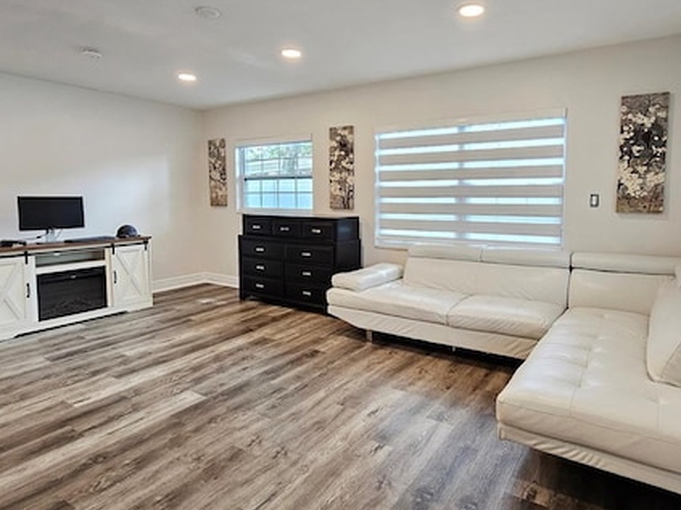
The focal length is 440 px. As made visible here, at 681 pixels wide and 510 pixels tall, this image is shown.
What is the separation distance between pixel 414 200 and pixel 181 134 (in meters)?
3.56

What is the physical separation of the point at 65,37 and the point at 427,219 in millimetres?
3453

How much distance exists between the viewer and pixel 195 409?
110 inches

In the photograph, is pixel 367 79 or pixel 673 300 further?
pixel 367 79

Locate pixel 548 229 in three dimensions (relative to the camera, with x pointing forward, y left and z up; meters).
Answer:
(3.85, -1.90, 0.24)

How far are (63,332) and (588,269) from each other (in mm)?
4778

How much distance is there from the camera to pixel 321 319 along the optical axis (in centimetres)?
472

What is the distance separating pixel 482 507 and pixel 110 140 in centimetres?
547

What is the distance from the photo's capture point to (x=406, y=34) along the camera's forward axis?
10.7 ft

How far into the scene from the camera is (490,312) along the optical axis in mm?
3248

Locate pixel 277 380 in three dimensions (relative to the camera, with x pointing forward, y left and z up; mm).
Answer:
(3187, 430, -893)

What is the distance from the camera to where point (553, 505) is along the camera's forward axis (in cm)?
182

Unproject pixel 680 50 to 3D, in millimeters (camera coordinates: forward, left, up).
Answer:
(3101, -2574, 1545)

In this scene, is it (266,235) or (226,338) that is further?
(266,235)

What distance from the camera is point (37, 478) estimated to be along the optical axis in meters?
2.18

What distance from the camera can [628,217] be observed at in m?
3.45

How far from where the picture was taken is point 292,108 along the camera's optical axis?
5.45 m

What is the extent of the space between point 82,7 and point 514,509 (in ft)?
12.3

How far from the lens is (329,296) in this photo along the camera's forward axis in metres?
4.14

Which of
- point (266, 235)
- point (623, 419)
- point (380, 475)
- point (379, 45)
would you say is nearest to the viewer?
point (623, 419)

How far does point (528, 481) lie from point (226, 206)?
532cm

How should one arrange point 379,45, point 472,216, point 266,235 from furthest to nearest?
point 266,235 → point 472,216 → point 379,45

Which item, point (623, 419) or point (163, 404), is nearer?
point (623, 419)
